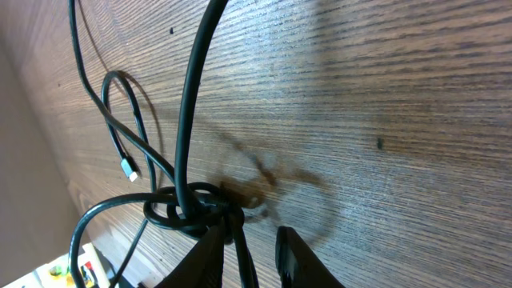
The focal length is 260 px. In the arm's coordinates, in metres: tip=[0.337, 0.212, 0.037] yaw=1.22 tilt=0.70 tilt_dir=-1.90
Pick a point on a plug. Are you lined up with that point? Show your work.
Plug: pixel (129, 166)
Going straight down, the gripper lands at: (317, 181)
Gap right in the picture ≈ -0.226 m
Gap up in the picture ≈ -0.078 m, ignoring height (the point only appears above the landing spot because of the viewpoint)
Picture right, in the arm's axes = (cos(yaw), sin(yaw)) = (cos(1.22), sin(1.22)) = (0.344, 0.939)
Picture up, in the arm's axes = (-sin(yaw), cos(yaw)) = (-0.939, 0.344)
Move = gap right · picture right + gap up · picture up = -0.226 · (0.344, 0.939) + (-0.078) · (-0.939, 0.344) = (-0.005, -0.239) m
Goal = tip + move = (0.337, 0.212) + (-0.005, -0.239) = (0.332, -0.027) m
Length of the move = √((-0.005)² + (-0.239)²) = 0.239 m
Lined up (within 0.02 m)? 0.239 ≥ 0.02, so no
